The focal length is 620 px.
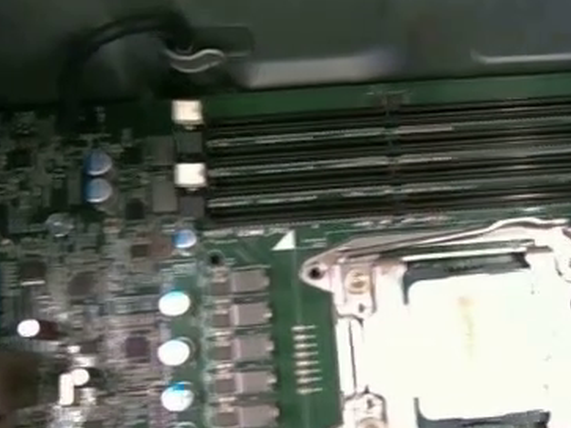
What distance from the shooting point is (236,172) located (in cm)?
20.6

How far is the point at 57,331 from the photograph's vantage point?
0.198 m

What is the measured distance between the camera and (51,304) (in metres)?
0.201

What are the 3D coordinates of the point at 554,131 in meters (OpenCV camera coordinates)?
(0.090, -0.028, 0.204)

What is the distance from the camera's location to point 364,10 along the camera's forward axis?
0.179 m

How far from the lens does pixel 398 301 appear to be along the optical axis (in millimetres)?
191

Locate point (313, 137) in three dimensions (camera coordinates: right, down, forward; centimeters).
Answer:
(1.0, -2.5, 20.9)

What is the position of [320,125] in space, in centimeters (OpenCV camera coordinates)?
(1.2, -2.9, 20.9)

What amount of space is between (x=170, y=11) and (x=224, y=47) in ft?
0.079

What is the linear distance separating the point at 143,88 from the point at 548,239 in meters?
0.141

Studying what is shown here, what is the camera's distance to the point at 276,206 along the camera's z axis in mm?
204

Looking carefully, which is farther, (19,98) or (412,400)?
(19,98)

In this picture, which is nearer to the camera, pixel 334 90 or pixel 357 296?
pixel 357 296

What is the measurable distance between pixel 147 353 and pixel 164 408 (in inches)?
0.71

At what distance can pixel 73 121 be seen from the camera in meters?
0.205

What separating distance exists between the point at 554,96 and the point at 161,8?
0.130m

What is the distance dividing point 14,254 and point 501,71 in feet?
0.567

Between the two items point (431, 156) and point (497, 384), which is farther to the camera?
point (431, 156)

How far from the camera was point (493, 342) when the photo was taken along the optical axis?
0.608 feet

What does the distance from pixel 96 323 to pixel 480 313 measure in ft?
0.395

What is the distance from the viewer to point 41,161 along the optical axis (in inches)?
8.35
